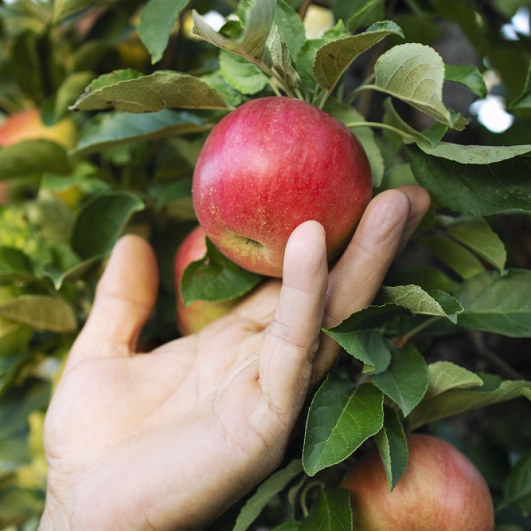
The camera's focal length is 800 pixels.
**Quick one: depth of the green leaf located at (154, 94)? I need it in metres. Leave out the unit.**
0.337

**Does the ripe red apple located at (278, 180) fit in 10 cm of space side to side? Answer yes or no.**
Yes

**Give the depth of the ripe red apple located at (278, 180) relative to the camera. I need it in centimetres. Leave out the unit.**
31.1

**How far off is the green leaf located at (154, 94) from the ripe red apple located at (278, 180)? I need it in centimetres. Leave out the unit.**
6.8

